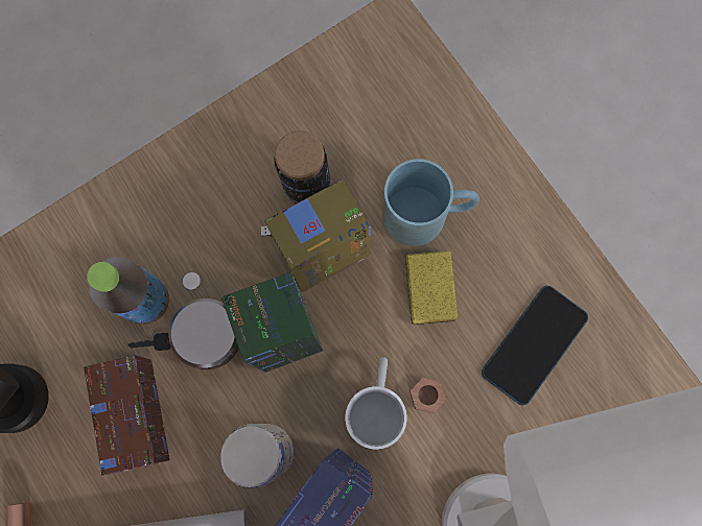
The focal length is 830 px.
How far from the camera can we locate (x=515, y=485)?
1.327ft

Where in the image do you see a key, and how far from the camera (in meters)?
(157, 342), 1.031 meters

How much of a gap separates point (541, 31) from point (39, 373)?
50.37 inches

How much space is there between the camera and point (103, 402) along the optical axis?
0.948m

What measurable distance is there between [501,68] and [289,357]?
1.053 m

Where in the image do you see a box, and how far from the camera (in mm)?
[125, 414], 945 mm

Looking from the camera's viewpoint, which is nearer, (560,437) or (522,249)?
(560,437)

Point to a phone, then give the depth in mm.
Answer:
(535, 344), 1015 mm

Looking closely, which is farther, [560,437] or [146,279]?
[146,279]

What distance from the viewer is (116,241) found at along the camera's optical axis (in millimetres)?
1061

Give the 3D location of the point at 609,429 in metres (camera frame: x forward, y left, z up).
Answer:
(0.367, -0.116, -0.075)

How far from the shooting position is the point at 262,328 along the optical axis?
0.848 m

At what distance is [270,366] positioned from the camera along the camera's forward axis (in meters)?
0.981

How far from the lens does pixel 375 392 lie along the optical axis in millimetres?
1013

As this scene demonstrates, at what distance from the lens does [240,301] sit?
854 mm

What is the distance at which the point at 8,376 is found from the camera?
0.942 m

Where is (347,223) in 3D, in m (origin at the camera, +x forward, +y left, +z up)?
(0.895, 0.004, 0.042)

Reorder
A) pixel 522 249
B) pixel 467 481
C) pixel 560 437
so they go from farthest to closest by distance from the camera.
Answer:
pixel 522 249, pixel 467 481, pixel 560 437

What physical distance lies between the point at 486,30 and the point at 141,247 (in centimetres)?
104.9

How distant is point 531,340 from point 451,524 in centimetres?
24.1
